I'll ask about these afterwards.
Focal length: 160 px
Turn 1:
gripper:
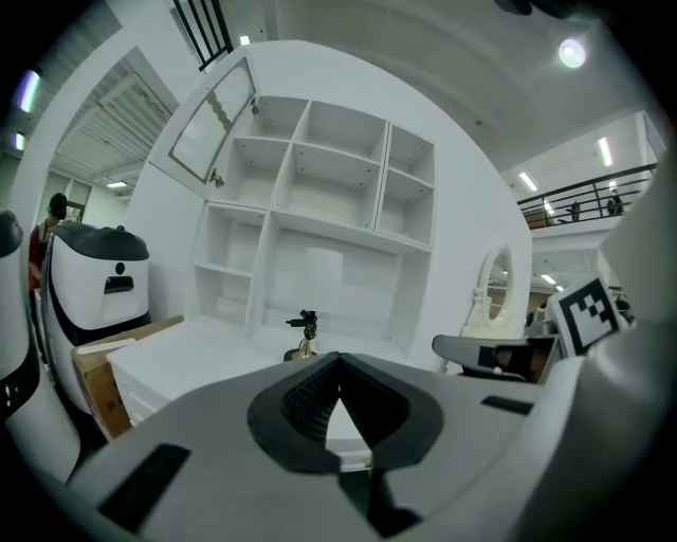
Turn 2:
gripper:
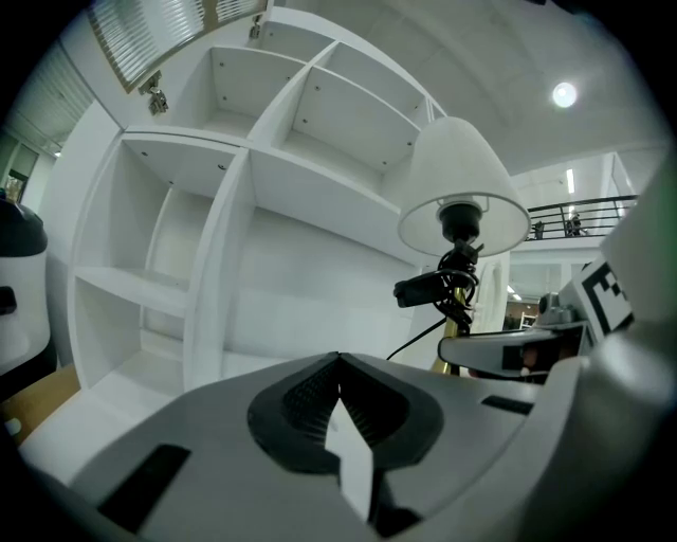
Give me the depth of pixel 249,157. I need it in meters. 0.193 meters.
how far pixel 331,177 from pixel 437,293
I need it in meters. 0.224 meters.
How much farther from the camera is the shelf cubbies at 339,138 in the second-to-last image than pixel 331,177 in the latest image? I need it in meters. 0.548 meters.
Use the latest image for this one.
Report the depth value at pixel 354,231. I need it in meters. 0.443 meters.
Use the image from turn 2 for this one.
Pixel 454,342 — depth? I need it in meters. 0.122 meters.
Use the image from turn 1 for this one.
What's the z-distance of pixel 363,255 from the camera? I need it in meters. 0.846 meters.
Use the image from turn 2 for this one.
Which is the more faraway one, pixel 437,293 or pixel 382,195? Pixel 382,195.
